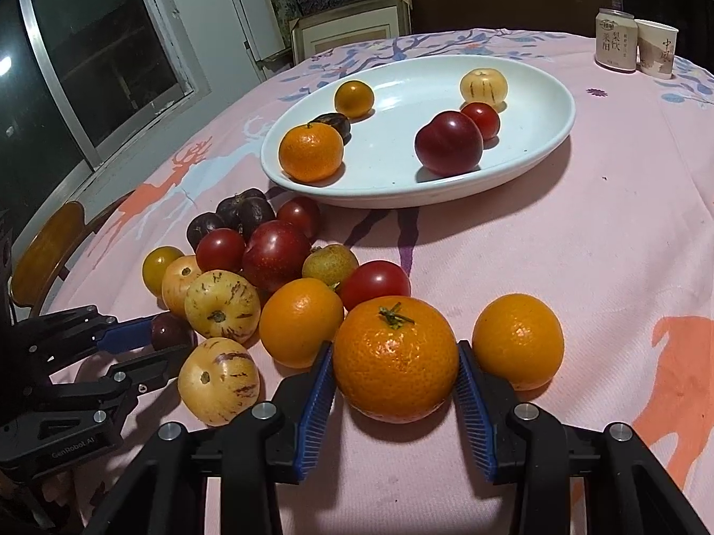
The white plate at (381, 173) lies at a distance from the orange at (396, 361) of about 15.9 centimetres.
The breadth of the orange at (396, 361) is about 4.2 centimetres.
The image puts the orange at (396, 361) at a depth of 9.7 centimetres.
